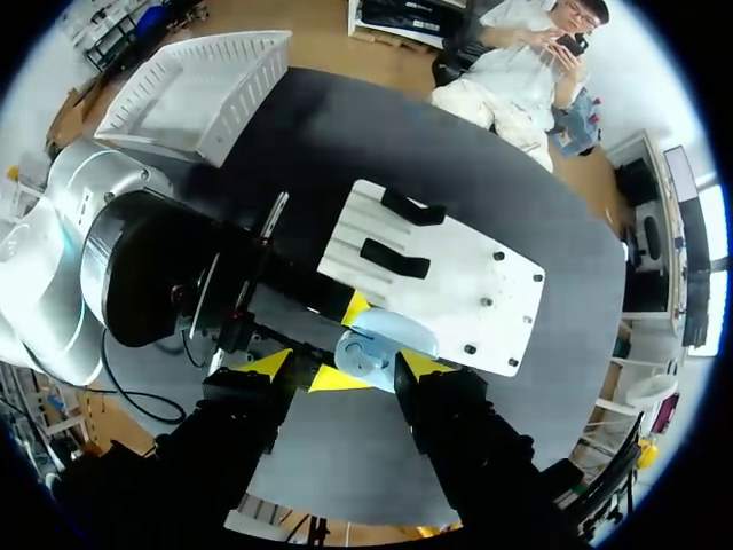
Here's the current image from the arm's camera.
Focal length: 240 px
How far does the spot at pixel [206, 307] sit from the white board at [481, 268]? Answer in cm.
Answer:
Around 28.3 centimetres.
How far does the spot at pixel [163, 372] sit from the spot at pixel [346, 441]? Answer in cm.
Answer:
Around 27.0 centimetres.
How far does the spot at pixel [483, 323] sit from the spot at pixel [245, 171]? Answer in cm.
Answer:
Around 35.6 centimetres.
